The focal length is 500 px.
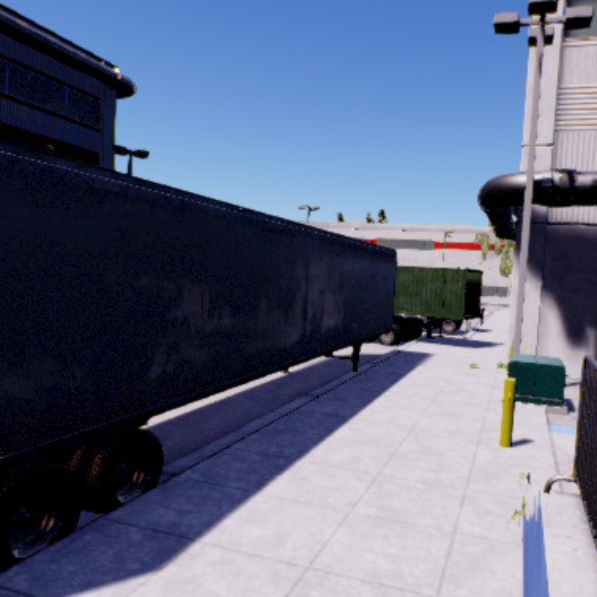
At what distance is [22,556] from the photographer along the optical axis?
514cm

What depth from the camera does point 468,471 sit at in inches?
284

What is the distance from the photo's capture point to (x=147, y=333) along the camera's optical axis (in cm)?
642

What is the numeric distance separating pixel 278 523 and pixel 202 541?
2.72 feet

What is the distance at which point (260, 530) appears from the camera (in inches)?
220

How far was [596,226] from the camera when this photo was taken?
15.0m

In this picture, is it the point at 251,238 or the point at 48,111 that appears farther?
the point at 48,111

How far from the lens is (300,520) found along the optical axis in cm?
579

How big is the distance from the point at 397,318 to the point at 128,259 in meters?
17.9

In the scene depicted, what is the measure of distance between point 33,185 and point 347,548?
461 centimetres

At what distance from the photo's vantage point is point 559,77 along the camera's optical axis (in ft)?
50.8

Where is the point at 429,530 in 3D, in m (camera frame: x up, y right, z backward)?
(-2.64, 1.50, -5.52)

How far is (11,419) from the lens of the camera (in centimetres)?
494

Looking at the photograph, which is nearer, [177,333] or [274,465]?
[177,333]

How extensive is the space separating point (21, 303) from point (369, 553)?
13.4ft

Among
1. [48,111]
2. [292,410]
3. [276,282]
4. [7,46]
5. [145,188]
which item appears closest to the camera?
[145,188]

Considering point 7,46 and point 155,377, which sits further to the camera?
point 7,46

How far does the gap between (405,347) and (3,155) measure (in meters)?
17.2

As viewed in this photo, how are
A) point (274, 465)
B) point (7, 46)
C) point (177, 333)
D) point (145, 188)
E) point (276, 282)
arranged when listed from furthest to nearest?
1. point (7, 46)
2. point (276, 282)
3. point (274, 465)
4. point (177, 333)
5. point (145, 188)

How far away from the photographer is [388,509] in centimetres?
603

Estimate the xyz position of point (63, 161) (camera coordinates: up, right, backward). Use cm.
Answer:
(131, -220, -529)

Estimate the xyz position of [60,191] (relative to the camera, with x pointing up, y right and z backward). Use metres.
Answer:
(1.01, -2.21, -5.23)

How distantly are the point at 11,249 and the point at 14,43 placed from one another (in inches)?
1140
